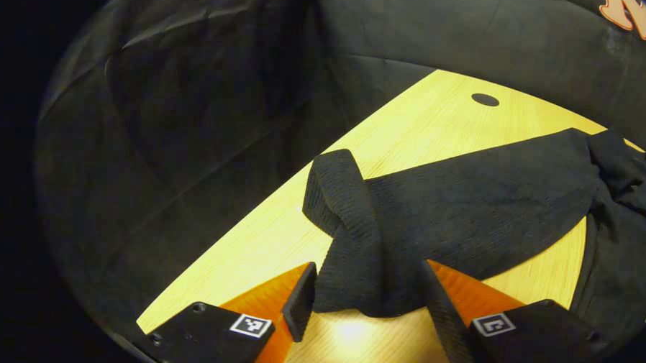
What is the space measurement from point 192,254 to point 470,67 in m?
0.841

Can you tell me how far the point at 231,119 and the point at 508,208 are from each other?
0.521 metres

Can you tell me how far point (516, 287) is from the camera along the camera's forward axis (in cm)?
9.9

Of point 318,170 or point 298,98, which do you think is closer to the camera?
point 318,170

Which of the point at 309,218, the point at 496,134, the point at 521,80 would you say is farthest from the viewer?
the point at 521,80

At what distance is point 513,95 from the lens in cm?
29.0

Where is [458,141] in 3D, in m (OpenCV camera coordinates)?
(0.151, -0.052, 0.220)

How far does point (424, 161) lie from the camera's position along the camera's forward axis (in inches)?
8.15

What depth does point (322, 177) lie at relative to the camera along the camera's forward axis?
16.9 centimetres

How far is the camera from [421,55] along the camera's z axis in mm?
446

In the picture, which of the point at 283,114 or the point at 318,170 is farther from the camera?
the point at 283,114

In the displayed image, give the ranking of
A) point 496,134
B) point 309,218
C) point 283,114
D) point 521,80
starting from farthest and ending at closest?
point 283,114 > point 521,80 > point 496,134 > point 309,218

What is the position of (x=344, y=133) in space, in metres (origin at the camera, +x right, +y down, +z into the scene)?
(0.070, -0.187, 0.760)

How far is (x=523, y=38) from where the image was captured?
247 mm

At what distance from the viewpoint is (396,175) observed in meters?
0.197

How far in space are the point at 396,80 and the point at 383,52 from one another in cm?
9.8

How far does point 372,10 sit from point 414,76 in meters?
0.246

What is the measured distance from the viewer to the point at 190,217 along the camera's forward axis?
45.2cm

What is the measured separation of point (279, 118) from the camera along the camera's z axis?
1.880ft

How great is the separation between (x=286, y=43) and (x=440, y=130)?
485 millimetres

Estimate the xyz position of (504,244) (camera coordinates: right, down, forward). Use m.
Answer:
(0.132, 0.058, 0.124)

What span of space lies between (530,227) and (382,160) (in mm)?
159

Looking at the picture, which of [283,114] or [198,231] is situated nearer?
[198,231]
